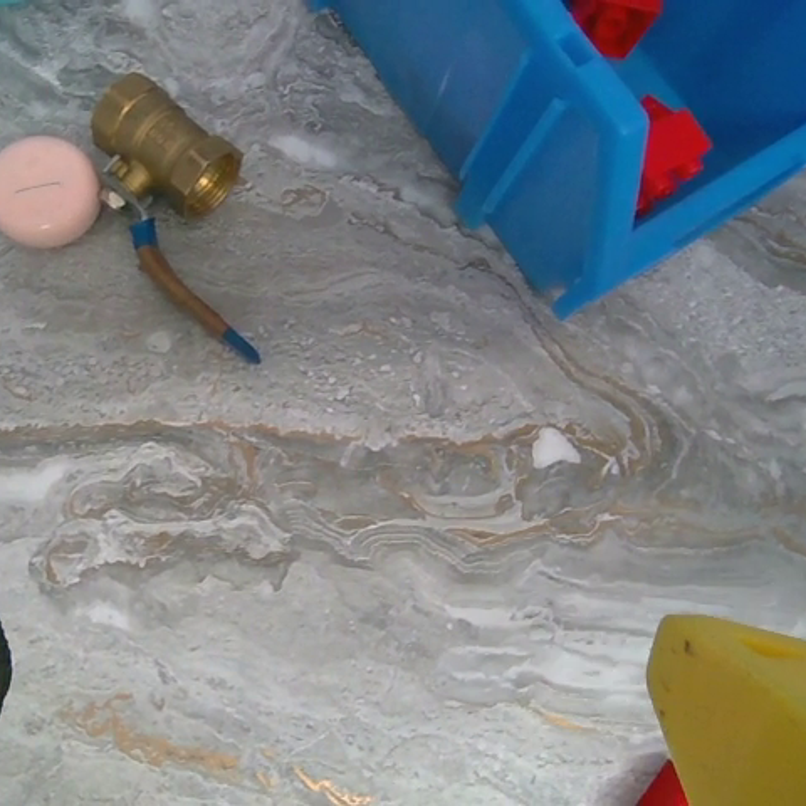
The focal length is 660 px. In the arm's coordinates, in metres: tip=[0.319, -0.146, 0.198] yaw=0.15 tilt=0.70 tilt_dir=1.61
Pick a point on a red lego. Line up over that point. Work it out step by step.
Red lego: pixel (615, 26)
Spot straight below the gripper: (282, 600)
Gap right in the picture ≈ 0.159 m
Gap up in the picture ≈ 0.267 m
Picture right, in the arm's axes = (cos(yaw), sin(yaw)) = (cos(0.15), sin(0.15)) = (0.989, 0.149)
Picture up, in the arm's axes = (-sin(yaw), cos(yaw)) = (-0.149, 0.989)
Move = gap right × picture right + gap up × picture up = 0.159 × (0.989, 0.149) + 0.267 × (-0.149, 0.989) = (0.117, 0.288) m
Goal = tip + move = (0.319, -0.146) + (0.117, 0.288) = (0.436, 0.142) m
Distance to move = √(0.117² + 0.288²) = 0.311 m
Lined up to begin with (within 0.02 m)? 0.311 ≥ 0.02, so no
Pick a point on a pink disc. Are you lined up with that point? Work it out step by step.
Pink disc: pixel (41, 185)
Spot straight below the gripper: (282, 600)
Gap right in the picture ≈ -0.104 m
Gap up in the picture ≈ 0.169 m
Picture right, in the arm's axes = (cos(yaw), sin(yaw)) = (cos(0.15), sin(0.15)) = (0.989, 0.149)
Picture up, in the arm's axes = (-sin(yaw), cos(yaw)) = (-0.149, 0.989)
Move = gap right × picture right + gap up × picture up = -0.104 × (0.989, 0.149) + 0.169 × (-0.149, 0.989) = (-0.128, 0.152) m
Goal = tip + move = (0.319, -0.146) + (-0.128, 0.152) = (0.191, 0.006) m
Distance to move = √((-0.128)² + 0.152²) = 0.199 m
Lined up (within 0.02 m)? 0.199 ≥ 0.02, so no
